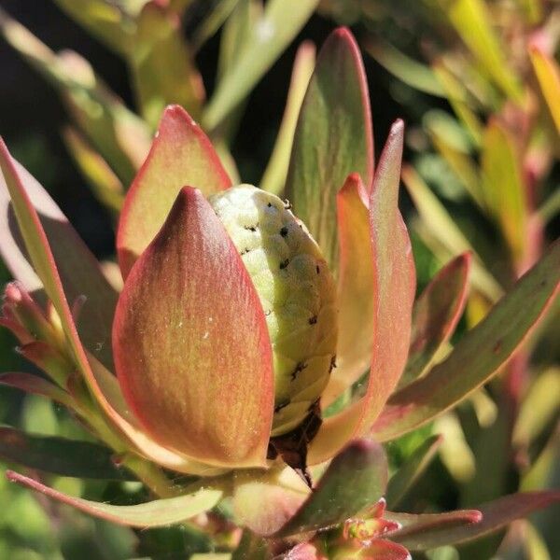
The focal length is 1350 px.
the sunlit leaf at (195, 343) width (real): 2.0 centimetres.
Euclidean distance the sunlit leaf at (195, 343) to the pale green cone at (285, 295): 2.3 centimetres.
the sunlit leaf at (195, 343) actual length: 3.5 centimetres.
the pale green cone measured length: 3.3 centimetres.
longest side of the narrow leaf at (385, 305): 4.3 centimetres.
